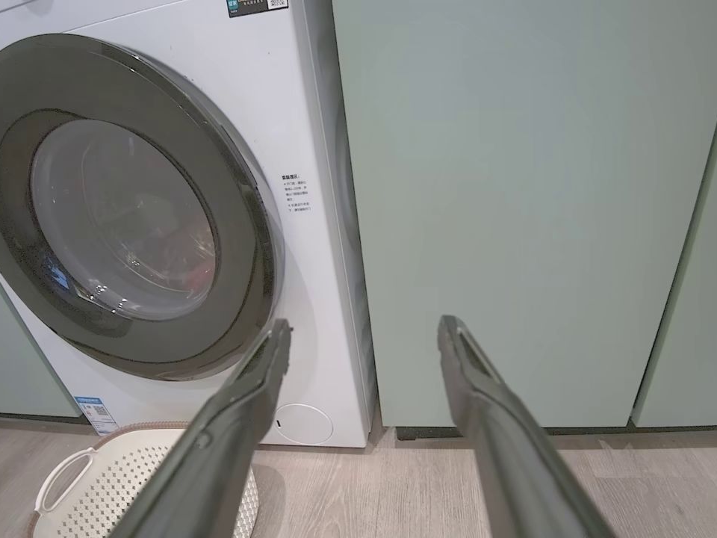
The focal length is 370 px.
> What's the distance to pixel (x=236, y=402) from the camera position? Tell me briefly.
77 mm or so.
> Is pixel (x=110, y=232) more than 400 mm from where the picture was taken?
yes
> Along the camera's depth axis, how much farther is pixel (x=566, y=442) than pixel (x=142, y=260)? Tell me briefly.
The gap is 93 mm.
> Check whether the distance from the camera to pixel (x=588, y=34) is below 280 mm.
no
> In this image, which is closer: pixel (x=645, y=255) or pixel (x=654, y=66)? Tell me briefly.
Pixel (x=654, y=66) is closest.
